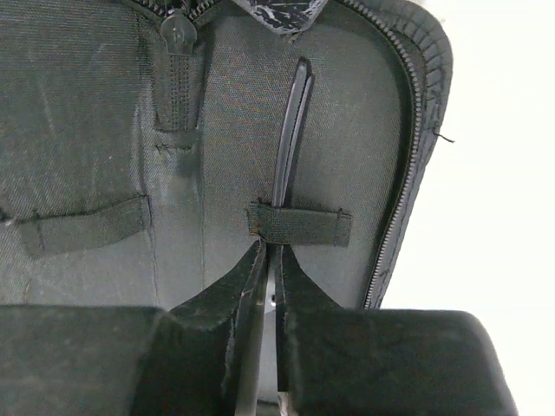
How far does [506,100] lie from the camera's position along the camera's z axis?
0.138 meters

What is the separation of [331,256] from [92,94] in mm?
122

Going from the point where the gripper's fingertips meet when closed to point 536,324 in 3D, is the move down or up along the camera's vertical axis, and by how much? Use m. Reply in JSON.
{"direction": "down", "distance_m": 0.051}

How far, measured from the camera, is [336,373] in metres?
0.030

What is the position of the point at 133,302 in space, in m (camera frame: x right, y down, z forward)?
(-0.073, 0.047, 0.166)

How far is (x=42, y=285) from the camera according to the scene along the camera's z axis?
15.0 cm

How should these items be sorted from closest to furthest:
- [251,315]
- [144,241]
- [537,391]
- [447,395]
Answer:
[447,395] < [251,315] < [144,241] < [537,391]

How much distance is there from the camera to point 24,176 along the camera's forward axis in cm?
13.5

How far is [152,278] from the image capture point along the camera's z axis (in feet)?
0.531

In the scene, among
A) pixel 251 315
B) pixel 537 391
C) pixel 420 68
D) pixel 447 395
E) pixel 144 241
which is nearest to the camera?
pixel 447 395

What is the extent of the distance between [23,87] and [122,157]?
0.041 m

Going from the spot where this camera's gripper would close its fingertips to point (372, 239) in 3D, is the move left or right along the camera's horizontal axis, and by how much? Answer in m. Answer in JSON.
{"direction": "right", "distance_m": 0.047}

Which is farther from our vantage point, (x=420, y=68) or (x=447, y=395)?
(x=420, y=68)

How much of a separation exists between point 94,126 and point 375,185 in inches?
4.65

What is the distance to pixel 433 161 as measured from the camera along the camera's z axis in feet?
0.487

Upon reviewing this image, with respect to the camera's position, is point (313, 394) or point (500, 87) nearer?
point (313, 394)

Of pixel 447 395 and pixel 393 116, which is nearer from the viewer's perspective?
pixel 447 395

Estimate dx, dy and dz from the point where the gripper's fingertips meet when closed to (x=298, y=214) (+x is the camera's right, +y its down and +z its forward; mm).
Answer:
(11, -15, -6)

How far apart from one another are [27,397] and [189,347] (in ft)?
0.051

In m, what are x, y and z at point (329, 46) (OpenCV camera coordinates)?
(0.016, -0.057, 0.121)

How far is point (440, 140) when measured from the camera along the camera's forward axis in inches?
5.67

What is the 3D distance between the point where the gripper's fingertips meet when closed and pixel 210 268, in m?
0.034

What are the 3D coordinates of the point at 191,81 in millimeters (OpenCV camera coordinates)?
(-35, -46, 126)

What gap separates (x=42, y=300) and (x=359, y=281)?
149 mm

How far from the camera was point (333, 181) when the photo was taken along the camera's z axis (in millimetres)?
146

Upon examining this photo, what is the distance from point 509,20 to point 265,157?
104 mm

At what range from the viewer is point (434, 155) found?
0.147 meters
